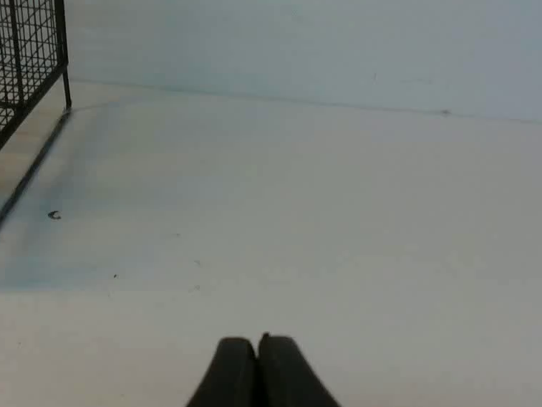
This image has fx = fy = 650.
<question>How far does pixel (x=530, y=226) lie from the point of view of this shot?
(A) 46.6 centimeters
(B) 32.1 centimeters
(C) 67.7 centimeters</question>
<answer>(A)</answer>
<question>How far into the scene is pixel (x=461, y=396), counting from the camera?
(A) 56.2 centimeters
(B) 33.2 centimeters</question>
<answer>(B)</answer>
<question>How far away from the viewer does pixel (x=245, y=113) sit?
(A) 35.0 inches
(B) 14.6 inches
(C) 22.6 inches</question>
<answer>(C)</answer>
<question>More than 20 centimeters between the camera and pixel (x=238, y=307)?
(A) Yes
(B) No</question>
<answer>(A)</answer>
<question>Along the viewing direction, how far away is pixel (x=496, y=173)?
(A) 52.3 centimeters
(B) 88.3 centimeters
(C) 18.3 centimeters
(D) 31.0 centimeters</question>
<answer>(A)</answer>
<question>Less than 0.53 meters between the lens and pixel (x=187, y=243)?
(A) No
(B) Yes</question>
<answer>(B)</answer>
